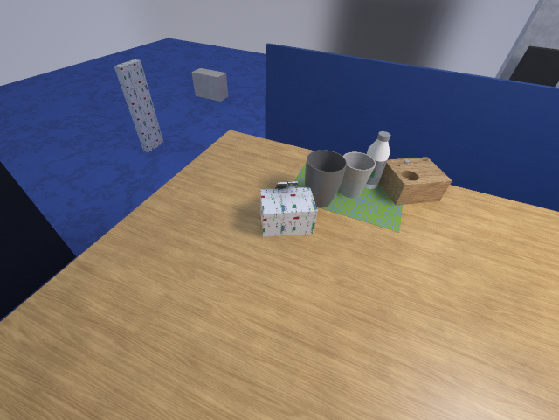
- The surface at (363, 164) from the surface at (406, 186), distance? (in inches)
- approximately 4.9 inches
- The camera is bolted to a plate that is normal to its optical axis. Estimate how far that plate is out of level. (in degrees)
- approximately 46 deg
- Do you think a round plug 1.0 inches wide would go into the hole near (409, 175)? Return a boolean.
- true
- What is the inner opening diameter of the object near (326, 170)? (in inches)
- approximately 3.6 inches
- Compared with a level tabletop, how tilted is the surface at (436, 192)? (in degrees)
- approximately 90 deg
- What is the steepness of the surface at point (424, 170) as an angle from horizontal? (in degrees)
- approximately 0 deg
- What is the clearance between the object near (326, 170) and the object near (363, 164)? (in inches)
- approximately 0.4 inches
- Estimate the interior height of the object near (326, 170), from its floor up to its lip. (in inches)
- approximately 4.7 inches
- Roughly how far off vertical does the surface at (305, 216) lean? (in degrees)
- approximately 1 deg
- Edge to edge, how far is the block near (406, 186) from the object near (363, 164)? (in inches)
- approximately 2.5 inches
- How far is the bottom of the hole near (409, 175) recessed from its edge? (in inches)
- approximately 0.9 inches
